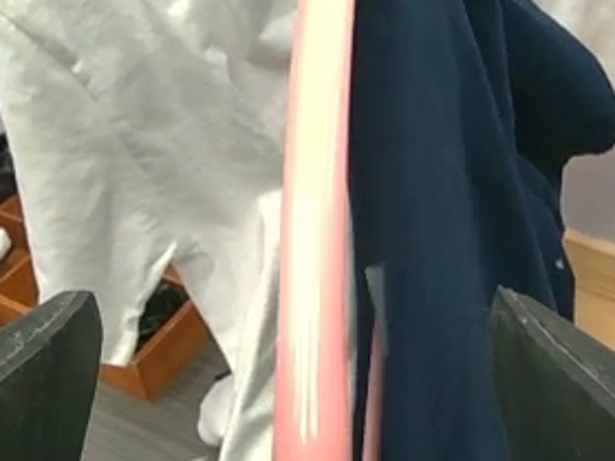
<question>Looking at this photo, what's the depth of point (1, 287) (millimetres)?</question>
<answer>754 millimetres</answer>
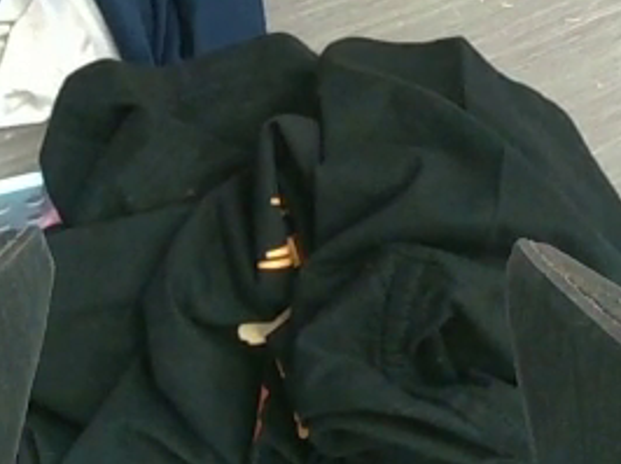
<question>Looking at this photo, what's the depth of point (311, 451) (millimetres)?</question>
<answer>330 millimetres</answer>
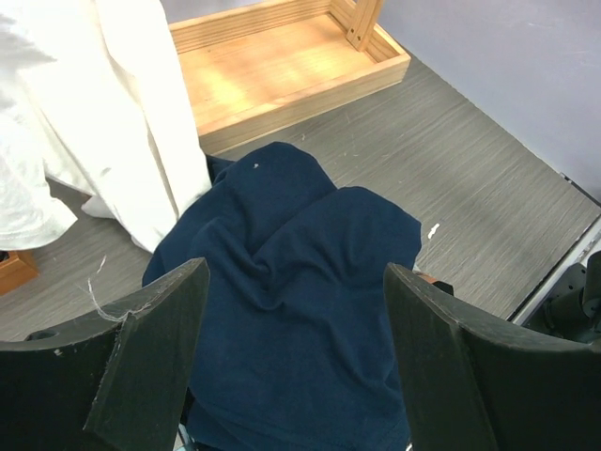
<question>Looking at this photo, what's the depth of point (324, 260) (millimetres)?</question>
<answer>301 millimetres</answer>
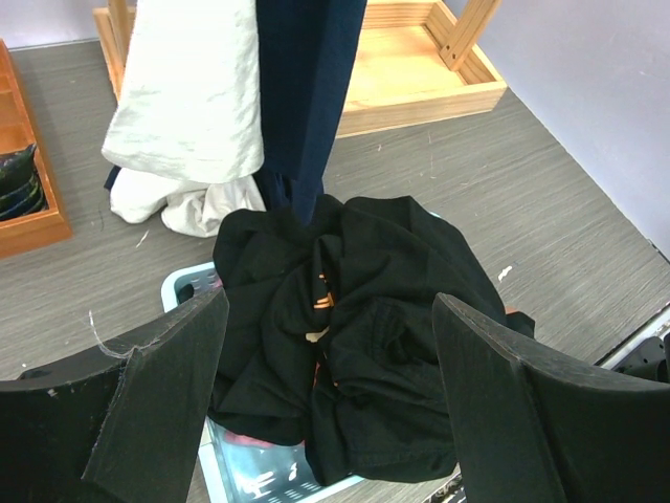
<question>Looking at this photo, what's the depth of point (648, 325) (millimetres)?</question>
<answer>559 millimetres</answer>
